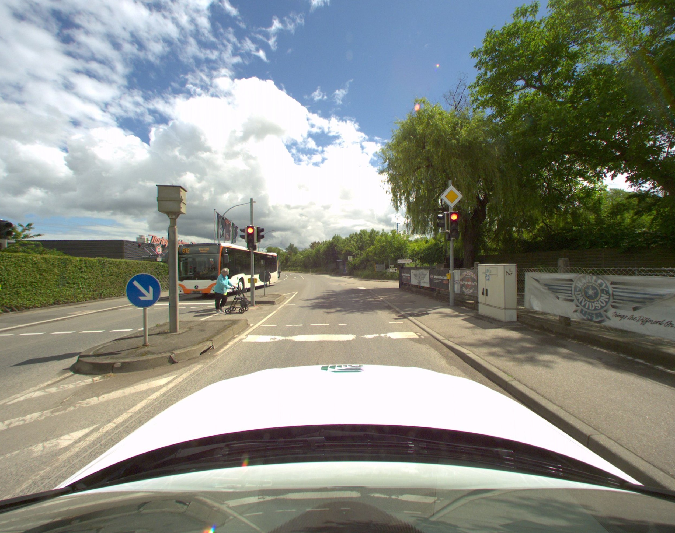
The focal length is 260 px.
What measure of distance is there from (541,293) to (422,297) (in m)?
6.02

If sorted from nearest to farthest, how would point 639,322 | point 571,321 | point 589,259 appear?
point 639,322 → point 571,321 → point 589,259

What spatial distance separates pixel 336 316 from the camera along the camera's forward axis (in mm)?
7958

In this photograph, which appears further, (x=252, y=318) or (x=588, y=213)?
(x=588, y=213)

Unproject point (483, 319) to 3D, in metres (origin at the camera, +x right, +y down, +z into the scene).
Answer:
(3.67, 1.31, 6.55)

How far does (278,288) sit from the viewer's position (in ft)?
64.6

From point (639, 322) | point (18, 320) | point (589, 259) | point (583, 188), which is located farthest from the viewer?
point (583, 188)

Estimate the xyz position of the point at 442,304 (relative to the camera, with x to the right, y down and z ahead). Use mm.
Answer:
(3741, 1325, 9250)

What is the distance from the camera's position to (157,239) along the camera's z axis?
29546 mm

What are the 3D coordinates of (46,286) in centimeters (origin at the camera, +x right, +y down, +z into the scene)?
(-1131, 77, 1020)

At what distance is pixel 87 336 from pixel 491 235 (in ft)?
74.8

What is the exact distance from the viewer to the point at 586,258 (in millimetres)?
13910

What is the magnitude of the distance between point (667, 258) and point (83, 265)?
25595mm

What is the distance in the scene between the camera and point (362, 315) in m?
8.15

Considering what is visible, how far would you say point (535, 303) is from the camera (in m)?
5.60

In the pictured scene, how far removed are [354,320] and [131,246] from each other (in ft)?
92.5

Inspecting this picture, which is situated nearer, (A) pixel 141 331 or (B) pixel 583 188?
(A) pixel 141 331

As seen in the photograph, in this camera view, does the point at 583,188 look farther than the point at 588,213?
No

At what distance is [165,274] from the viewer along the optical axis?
59.1 feet

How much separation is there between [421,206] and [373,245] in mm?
25193

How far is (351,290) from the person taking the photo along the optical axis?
671 inches

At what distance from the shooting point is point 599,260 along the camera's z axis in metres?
13.4

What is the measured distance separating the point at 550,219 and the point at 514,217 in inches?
246
